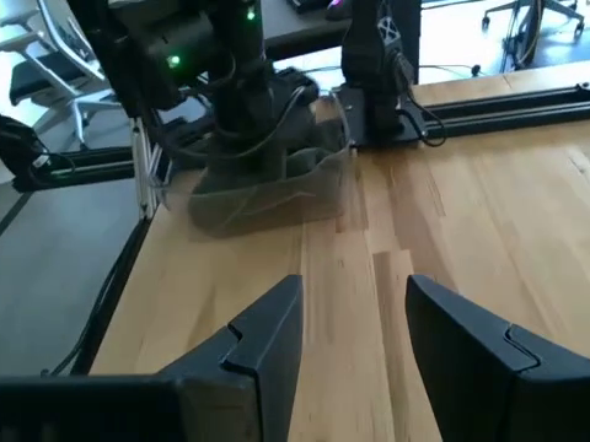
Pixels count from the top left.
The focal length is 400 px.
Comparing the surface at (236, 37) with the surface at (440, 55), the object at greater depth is the surface at (440, 55).
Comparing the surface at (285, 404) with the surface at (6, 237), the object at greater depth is the surface at (6, 237).
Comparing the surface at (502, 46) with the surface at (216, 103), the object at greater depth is the surface at (502, 46).
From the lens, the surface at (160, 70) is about 30.1 centimeters away.
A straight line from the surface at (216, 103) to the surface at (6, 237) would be 220.0 centimeters long.
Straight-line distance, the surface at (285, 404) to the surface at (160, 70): 28.3 centimeters.
